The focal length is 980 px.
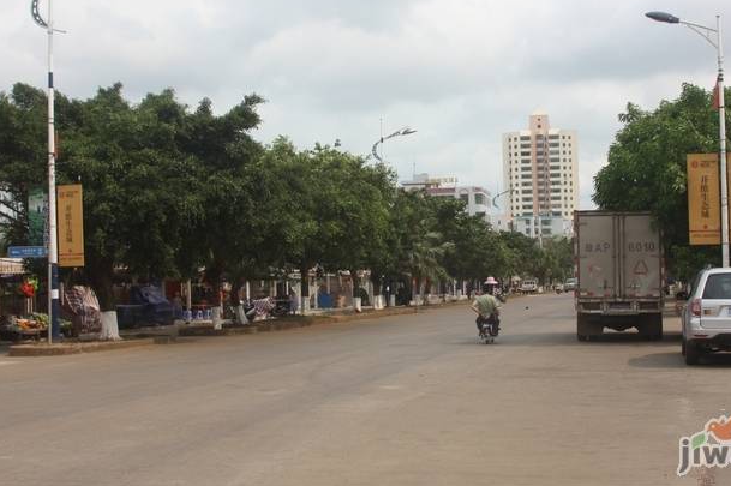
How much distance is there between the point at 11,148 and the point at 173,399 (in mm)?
16427

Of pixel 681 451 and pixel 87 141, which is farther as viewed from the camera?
pixel 87 141

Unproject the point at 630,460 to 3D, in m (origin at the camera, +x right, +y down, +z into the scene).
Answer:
(2.42, 1.99, 8.97)

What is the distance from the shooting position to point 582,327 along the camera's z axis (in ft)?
86.5

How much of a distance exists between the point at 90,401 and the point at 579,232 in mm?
14516

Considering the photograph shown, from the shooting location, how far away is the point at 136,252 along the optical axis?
29503 millimetres

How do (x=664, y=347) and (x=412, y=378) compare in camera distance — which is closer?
(x=412, y=378)

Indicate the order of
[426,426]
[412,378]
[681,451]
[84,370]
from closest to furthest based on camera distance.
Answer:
[681,451] → [426,426] → [412,378] → [84,370]

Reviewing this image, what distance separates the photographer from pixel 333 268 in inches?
1871

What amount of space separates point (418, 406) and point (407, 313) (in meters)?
44.4

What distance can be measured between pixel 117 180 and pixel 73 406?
14.9 m

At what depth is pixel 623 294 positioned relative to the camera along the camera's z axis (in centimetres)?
2523

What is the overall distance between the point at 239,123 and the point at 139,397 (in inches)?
645

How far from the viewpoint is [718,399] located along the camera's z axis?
13.0m

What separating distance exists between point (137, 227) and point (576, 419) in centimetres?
1957

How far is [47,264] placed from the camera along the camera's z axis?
29176 millimetres

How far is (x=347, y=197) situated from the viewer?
141 ft

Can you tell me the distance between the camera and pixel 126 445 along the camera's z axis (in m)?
10.5

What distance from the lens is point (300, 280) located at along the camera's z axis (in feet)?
162

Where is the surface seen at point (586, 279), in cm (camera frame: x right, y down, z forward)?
(574, 94, 2541)

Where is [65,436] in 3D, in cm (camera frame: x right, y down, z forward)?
(-340, 219, 1134)

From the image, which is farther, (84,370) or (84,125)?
(84,125)

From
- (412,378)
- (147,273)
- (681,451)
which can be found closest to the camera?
(681,451)
